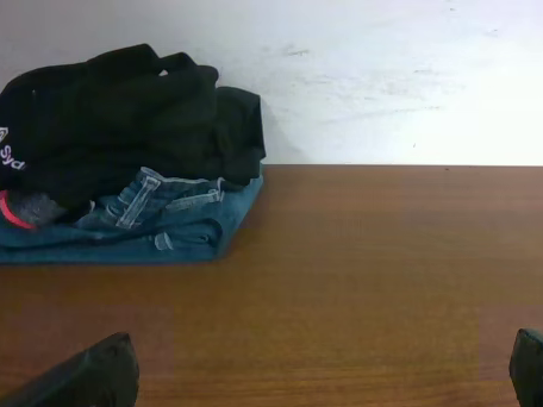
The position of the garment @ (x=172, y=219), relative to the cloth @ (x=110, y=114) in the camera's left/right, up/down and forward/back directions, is 1.9 inches to the right, 3.9 inches down and 1.1 inches forward.
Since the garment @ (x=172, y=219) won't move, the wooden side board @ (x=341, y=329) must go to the left in the image to meet it.
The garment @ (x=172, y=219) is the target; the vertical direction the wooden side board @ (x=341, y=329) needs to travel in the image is up.
